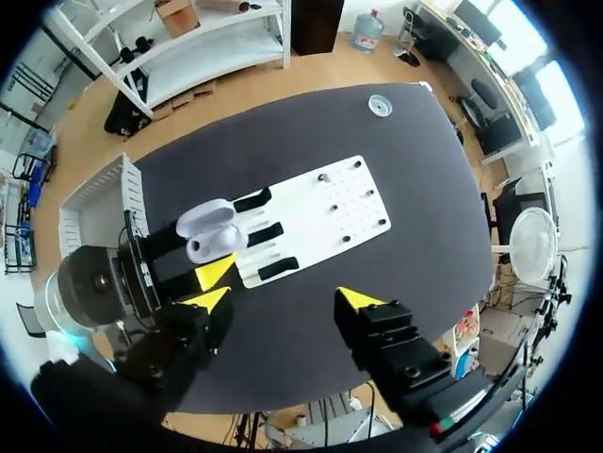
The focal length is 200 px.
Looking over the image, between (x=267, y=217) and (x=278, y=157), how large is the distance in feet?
0.394

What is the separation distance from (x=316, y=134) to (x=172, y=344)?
0.406 metres

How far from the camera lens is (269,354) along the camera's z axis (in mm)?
330

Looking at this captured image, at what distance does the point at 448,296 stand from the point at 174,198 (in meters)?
0.675

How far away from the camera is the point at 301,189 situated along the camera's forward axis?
35.9cm

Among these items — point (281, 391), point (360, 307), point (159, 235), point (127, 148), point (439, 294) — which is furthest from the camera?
point (127, 148)

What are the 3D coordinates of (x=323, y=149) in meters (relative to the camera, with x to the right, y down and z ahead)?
(0.067, -0.140, 0.376)

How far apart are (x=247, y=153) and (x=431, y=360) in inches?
15.70

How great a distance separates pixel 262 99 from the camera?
1194 millimetres

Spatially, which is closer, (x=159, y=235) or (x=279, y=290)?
(x=159, y=235)

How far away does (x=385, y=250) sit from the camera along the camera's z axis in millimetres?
358

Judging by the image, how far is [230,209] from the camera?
0.140 meters

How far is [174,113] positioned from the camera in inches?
46.31

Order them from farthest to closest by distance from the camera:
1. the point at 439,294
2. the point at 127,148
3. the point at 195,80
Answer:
the point at 127,148 → the point at 195,80 → the point at 439,294

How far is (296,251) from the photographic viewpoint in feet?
1.138

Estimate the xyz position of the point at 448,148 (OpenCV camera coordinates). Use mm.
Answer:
(437, -197, 391)

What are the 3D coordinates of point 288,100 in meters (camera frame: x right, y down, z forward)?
(-0.002, -0.266, 0.387)

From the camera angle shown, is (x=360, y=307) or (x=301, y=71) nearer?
(x=360, y=307)

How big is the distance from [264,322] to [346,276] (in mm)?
176

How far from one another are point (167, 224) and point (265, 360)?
34.2 cm

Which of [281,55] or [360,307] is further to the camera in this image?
[281,55]

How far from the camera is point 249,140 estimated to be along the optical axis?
0.375 metres

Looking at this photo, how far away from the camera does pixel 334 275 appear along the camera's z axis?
351mm
